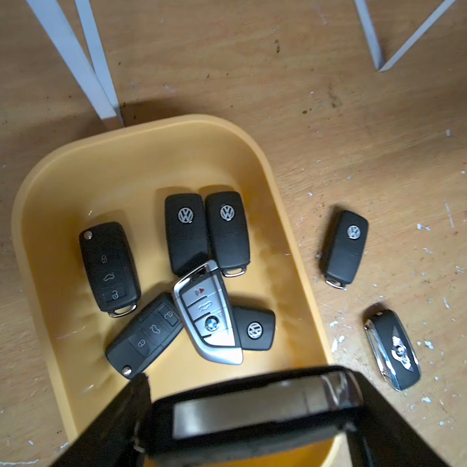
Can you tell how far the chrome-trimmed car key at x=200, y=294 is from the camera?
8.0 in.

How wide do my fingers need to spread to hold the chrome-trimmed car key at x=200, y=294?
1.5 in.

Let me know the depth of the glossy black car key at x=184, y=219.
8.5 in.

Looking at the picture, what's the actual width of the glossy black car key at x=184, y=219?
1.3 in.

